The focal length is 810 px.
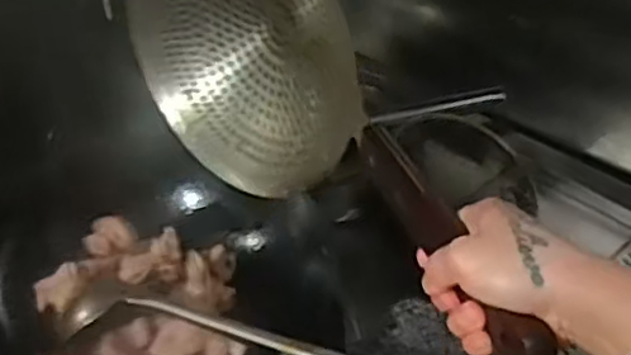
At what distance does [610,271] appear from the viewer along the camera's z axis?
0.420 m

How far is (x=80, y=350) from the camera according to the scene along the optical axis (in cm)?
83.4

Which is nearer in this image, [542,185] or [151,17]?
[151,17]

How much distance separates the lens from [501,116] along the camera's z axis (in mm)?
1215

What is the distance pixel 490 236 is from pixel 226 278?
1.589 ft

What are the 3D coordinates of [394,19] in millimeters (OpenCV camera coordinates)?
(126, -251, 1274)

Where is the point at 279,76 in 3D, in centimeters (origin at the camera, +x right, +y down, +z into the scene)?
(-3.6, -10.2, 80.9)

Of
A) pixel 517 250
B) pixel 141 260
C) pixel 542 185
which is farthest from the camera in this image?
pixel 542 185

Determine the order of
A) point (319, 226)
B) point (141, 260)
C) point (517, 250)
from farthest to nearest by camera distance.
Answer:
point (319, 226)
point (141, 260)
point (517, 250)

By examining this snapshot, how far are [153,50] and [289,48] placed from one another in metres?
0.152

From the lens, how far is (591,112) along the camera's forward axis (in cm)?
115.4

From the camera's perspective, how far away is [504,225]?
1.493 feet

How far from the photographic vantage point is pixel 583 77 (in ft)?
3.788

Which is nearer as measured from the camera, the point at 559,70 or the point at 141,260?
the point at 141,260

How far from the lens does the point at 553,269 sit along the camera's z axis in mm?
433

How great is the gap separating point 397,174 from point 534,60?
27.32 inches

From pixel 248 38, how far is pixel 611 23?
1.903ft

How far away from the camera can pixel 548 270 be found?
0.434 m

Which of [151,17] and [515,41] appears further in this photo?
[515,41]

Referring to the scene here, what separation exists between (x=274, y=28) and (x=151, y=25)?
0.138 m

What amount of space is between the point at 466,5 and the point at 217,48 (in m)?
0.517

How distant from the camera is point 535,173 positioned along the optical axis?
3.808 ft

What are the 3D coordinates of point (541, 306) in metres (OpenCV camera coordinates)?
(0.121, 0.069, 0.437)
